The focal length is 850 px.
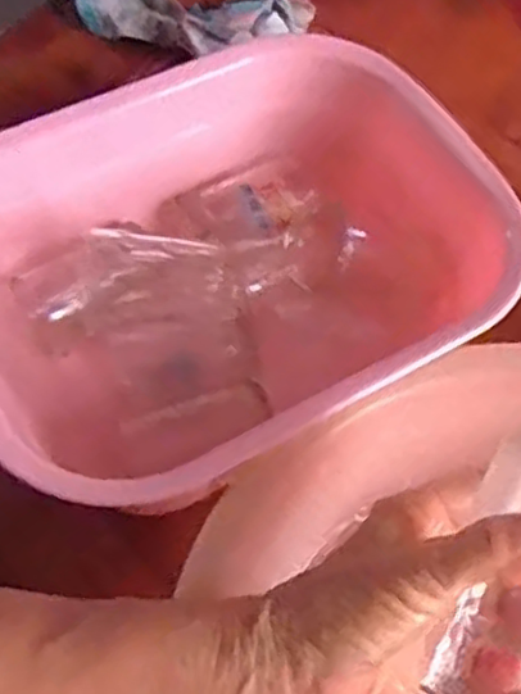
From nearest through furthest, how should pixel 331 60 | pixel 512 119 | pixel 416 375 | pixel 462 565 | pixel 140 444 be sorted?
pixel 462 565 → pixel 416 375 → pixel 140 444 → pixel 331 60 → pixel 512 119

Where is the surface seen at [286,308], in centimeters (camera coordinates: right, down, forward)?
(1.5, -2.1, 47.6)

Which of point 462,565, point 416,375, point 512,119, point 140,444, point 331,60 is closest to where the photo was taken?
point 462,565

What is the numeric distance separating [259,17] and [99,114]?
21.5 cm

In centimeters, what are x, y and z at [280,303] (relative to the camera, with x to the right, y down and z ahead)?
(1.2, -2.4, 48.0)

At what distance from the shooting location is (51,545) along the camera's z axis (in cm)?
49.0

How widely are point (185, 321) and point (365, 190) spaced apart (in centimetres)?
15.2

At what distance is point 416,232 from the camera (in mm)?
518

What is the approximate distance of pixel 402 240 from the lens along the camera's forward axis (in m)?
0.526

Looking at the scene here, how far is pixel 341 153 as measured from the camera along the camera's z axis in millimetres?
555

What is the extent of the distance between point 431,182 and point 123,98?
0.622 feet

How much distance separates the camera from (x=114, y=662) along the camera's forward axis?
0.305m

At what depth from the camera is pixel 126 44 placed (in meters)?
0.697

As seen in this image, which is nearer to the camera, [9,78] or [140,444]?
[140,444]

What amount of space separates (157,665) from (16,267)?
0.293m

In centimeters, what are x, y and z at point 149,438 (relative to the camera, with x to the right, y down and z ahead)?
(-6.0, 5.0, 46.8)

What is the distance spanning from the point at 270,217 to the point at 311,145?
0.059m

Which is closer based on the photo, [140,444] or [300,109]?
[140,444]

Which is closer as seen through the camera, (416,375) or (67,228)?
(416,375)

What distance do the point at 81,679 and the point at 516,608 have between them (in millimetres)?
171

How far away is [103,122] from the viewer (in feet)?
1.686

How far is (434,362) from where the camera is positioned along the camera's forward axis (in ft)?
1.353

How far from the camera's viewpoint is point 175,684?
30.3 cm
